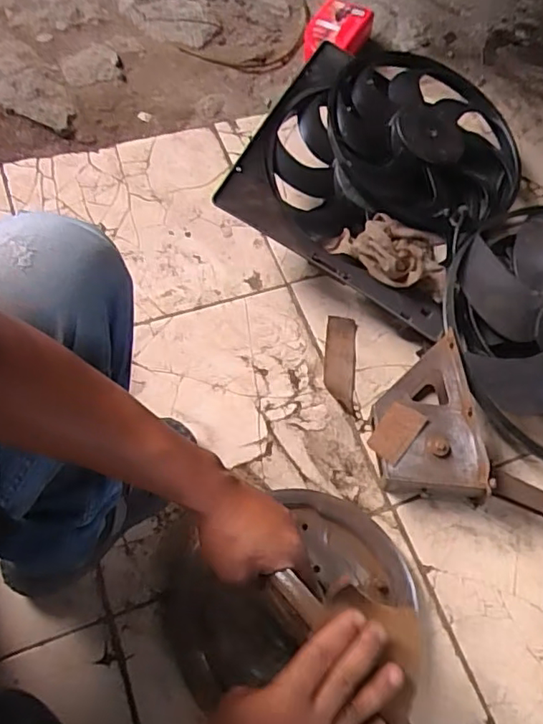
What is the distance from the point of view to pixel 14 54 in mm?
991

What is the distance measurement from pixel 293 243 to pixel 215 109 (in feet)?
1.246

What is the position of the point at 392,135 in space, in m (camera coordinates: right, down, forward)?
(0.203, -0.381, 0.948)

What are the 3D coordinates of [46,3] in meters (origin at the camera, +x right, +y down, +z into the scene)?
(-0.420, -0.669, 1.055)

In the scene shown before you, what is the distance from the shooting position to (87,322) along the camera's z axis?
1.443 ft

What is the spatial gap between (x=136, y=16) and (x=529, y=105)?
2.653ft

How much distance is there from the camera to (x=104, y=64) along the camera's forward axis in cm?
99.8

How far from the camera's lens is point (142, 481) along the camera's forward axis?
0.425 metres

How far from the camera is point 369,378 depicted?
878 millimetres

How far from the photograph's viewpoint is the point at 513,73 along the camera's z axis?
122.2 centimetres

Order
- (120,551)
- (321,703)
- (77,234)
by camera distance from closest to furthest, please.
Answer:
(321,703) < (77,234) < (120,551)

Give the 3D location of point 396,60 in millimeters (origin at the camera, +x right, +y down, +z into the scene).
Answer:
(225, -541, 1013)

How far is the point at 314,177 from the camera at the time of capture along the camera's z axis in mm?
930

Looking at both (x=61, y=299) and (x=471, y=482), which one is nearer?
(x=61, y=299)

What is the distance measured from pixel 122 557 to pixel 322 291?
504 millimetres

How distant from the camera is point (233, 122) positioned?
1037 millimetres

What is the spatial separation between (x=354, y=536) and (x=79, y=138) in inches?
30.71

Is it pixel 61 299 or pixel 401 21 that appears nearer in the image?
pixel 61 299

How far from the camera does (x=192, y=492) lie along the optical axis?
0.431m

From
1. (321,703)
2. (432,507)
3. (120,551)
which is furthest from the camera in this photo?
(432,507)

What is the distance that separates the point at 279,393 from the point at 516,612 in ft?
1.436

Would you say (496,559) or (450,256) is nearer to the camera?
(496,559)

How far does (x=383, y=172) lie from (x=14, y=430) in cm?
74.3
